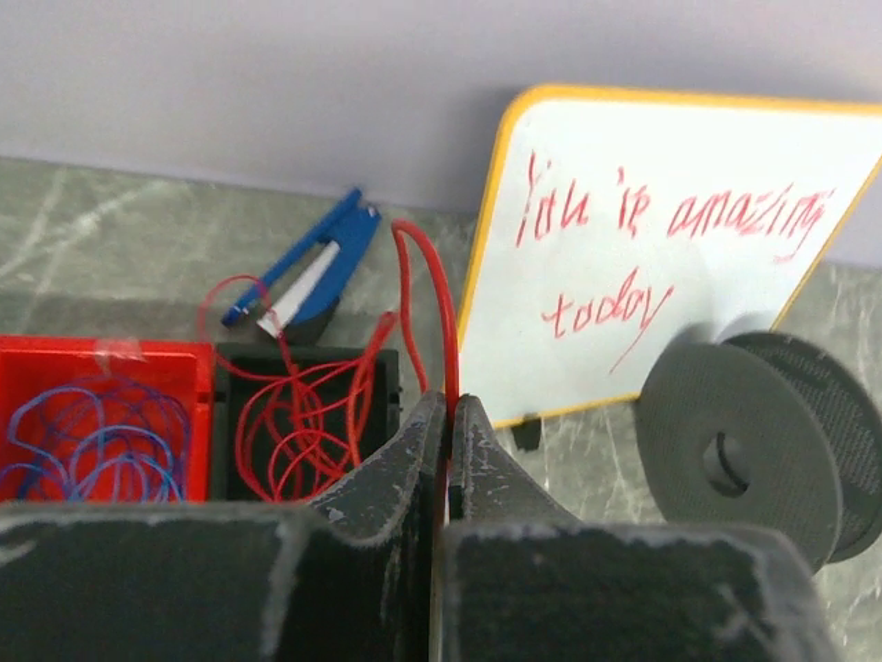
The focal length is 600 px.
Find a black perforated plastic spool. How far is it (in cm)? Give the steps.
Position in the image: (827, 386)
Opposite edges: (782, 334), (877, 535)
Span in the image = √((877 - 782)² + (535 - 334)²) = 222 px
Physical span ≈ 16.2 cm
Distance = focal length · physical span / span in the image = 600 · 16.2 / 222 = 43.8 cm
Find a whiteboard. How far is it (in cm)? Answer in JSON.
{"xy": [669, 199], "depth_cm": 39.9}
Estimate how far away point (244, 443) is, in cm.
40.6
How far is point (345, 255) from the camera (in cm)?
48.1
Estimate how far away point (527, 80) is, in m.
0.397
